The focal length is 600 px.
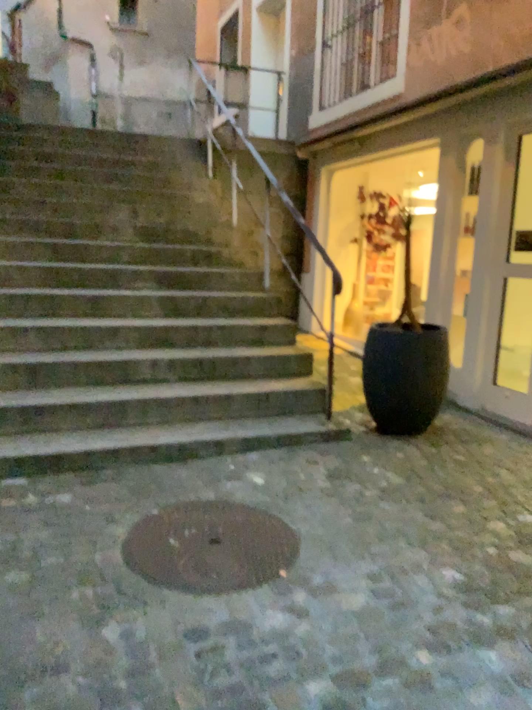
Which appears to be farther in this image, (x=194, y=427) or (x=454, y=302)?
(x=454, y=302)

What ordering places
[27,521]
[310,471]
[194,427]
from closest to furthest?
[27,521] < [310,471] < [194,427]

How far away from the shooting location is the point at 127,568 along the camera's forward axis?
2.27 meters

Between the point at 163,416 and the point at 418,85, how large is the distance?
3247 mm

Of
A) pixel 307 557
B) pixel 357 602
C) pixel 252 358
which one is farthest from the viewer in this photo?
pixel 252 358

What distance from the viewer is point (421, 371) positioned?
361 cm

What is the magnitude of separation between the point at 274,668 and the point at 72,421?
79.2 inches

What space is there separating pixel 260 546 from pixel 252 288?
8.51 ft

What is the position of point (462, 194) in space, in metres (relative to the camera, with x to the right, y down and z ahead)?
(1.46, -1.13, 4.41)

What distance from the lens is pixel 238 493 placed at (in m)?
2.94

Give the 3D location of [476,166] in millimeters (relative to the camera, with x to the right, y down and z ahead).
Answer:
(1516, -1294, 4266)

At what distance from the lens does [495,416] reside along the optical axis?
4.17 meters

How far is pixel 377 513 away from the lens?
2785 millimetres

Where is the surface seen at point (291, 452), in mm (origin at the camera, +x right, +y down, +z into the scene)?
(151, 606, 3443)

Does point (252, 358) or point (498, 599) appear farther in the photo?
point (252, 358)

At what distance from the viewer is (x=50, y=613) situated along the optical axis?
1982 millimetres

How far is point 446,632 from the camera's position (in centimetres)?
195

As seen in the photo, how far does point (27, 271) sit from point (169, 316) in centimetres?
107

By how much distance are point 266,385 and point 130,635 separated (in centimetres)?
208

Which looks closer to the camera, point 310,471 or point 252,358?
point 310,471

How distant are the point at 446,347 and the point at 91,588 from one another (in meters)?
2.56

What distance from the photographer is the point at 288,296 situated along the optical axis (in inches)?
182

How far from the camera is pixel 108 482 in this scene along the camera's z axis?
117 inches
